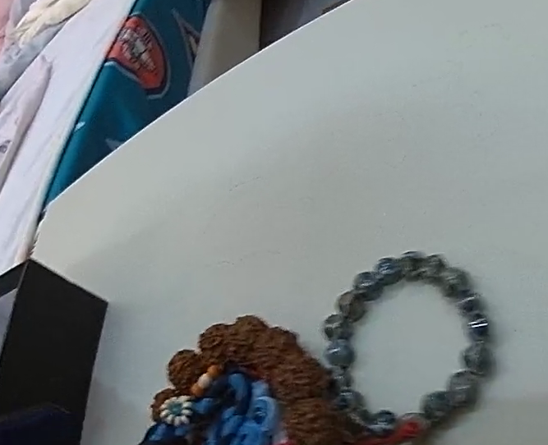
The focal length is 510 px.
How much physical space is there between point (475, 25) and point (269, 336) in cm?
18.4

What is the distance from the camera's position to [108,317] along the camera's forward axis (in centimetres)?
28.3

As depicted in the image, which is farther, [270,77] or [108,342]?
[270,77]

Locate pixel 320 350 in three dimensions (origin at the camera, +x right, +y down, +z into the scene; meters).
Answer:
(0.017, 0.046, 0.179)

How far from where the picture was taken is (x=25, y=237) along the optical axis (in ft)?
1.50

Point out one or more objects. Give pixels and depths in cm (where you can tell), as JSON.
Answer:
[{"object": "teal cover", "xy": [145, 43], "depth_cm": 76.1}, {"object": "brown bracelet", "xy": [292, 371]}]

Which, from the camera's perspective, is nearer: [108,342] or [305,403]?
[305,403]

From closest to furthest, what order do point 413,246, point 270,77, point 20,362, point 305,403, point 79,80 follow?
point 305,403
point 413,246
point 20,362
point 270,77
point 79,80

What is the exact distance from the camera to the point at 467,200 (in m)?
0.18

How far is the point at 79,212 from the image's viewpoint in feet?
1.29

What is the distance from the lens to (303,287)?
0.657 feet

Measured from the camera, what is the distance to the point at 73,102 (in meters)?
0.62

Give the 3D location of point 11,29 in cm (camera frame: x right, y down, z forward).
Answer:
(-93.7, -74.9, 155.5)

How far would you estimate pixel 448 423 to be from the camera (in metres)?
0.13

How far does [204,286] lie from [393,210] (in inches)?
3.88

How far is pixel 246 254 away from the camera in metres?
0.23

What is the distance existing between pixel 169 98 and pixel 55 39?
633mm

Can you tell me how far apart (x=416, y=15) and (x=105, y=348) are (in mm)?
254
